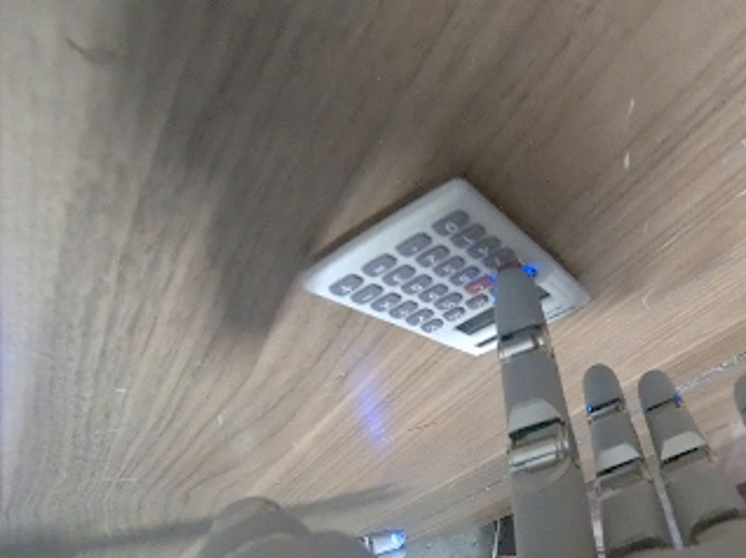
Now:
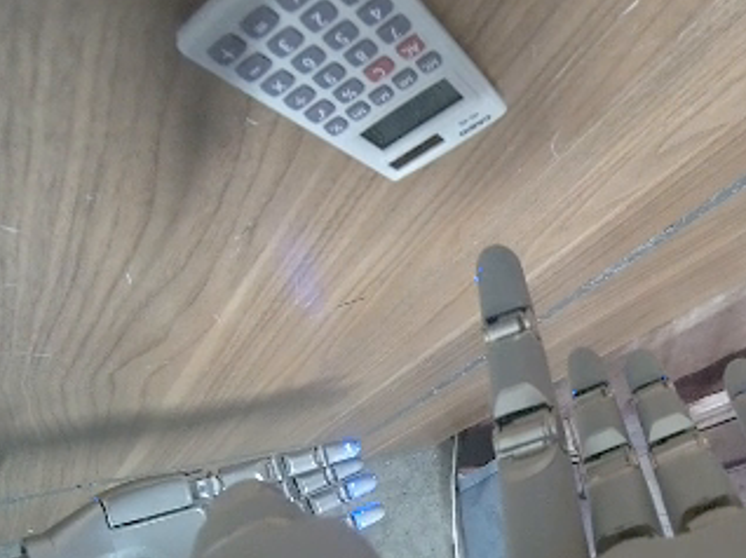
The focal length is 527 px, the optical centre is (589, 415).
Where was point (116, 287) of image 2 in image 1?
[207, 426]
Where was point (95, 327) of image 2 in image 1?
[180, 457]
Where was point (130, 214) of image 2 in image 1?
[232, 373]
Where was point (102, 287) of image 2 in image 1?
[194, 427]
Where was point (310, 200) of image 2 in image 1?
[403, 353]
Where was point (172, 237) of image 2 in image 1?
[267, 388]
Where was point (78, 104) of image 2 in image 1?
[205, 295]
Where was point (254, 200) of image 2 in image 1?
[350, 356]
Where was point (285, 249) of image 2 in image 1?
[370, 391]
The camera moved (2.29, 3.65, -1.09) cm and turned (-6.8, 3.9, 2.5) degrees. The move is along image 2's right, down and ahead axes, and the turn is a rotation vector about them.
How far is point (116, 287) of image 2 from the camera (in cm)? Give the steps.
Same point in image 1: (207, 426)
Lens distortion: small, but non-square pixels can throw off triangulation
Estimated depth ~ 22.7 cm
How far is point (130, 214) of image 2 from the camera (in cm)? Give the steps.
Same point in image 1: (232, 373)
Lens distortion: small, but non-square pixels can throw off triangulation
Estimated depth ~ 19.0 cm
